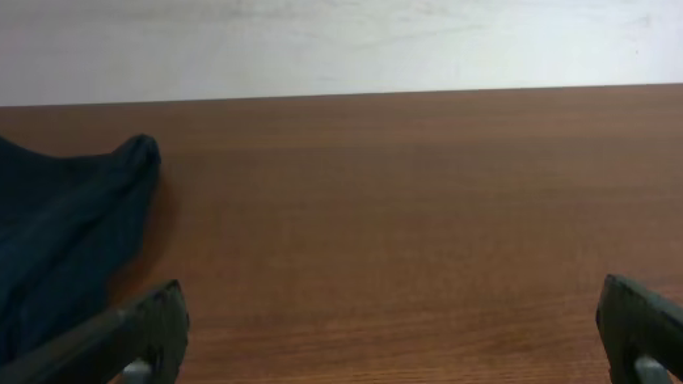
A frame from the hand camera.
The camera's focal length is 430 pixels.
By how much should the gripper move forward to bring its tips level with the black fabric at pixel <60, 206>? 20.2 cm.
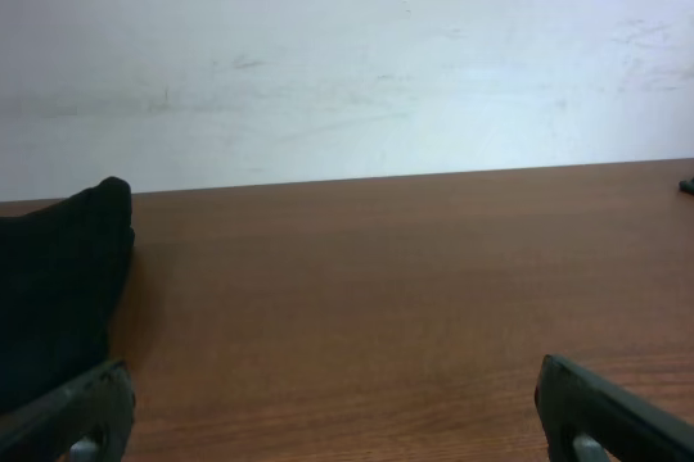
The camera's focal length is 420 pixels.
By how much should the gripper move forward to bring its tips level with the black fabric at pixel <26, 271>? 23.5 cm.
